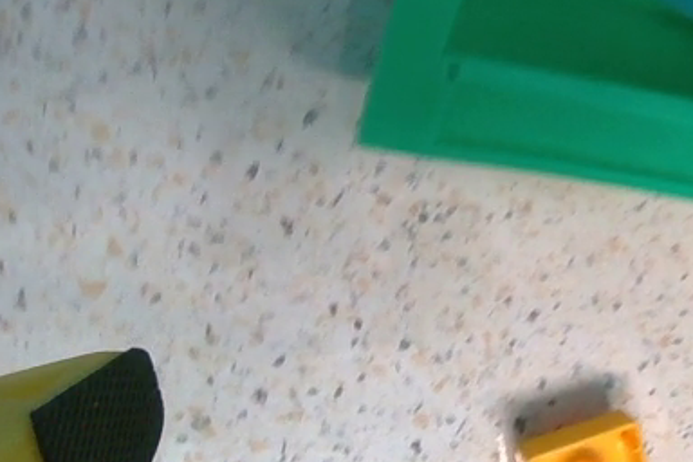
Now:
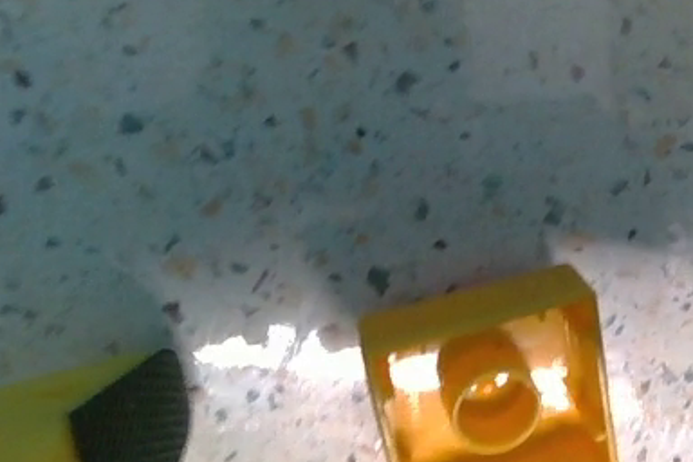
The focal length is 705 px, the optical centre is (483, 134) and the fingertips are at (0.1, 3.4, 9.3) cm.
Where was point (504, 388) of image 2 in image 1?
out of view
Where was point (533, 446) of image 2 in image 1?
out of view
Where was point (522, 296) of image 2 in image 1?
[600, 426]
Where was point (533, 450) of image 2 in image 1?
out of view
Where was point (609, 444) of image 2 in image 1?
out of view
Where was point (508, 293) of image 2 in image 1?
[591, 427]
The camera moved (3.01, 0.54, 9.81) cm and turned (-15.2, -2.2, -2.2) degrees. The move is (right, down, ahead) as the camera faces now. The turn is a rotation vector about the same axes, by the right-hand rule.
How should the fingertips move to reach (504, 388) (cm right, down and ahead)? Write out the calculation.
In image 1: out of view, so can't triangulate
Depth by eye: about 9.9 cm
Right of the camera = (x - centre x) * depth / focal length = (504 - 483) * 9.9 / 705 = 0.3 cm
Down from the camera = (y - centre y) * depth / focal length = (388 - 134) * 9.9 / 705 = 3.6 cm
Offset = (right, down, depth) - fingertips = (0.3, 3.6, 9.9) - (0.1, 3.4, 9.3) = (0.2, 0.2, 0.6) cm
Would the fingertips close on that exact spot? yes
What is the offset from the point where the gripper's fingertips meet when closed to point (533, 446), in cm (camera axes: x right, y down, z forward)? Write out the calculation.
In image 1: out of view, so can't triangulate
Depth by eye: about 10.2 cm
Right of the camera = (x - centre x) * depth / focal length = (533 - 483) * 10.2 / 705 = 0.7 cm
Down from the camera = (y - centre y) * depth / focal length = (446 - 134) * 10.2 / 705 = 4.5 cm
Offset = (right, down, depth) - fingertips = (0.7, 4.5, 10.2) - (0.1, 3.4, 9.3) = (0.6, 1.1, 0.9) cm
Would the fingertips close on that exact spot? maybe
